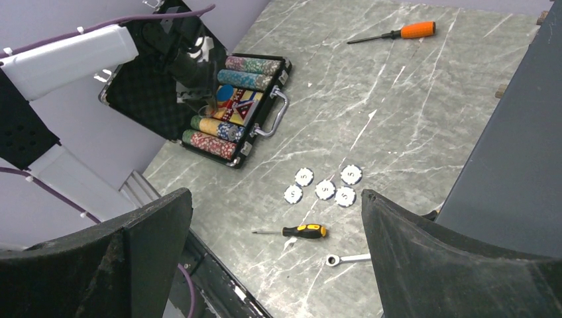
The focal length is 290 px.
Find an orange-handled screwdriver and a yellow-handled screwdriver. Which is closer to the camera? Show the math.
Orange-handled screwdriver: pixel (420, 30), depth: about 57.9 cm
Yellow-handled screwdriver: pixel (309, 231), depth: about 51.1 cm
Depths: 51.1 < 57.9
Closer to the camera: yellow-handled screwdriver
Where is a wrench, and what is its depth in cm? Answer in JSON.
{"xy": [334, 260], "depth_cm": 49.6}
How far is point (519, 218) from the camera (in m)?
0.155
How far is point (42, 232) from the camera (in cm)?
73.2
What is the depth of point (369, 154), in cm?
54.4
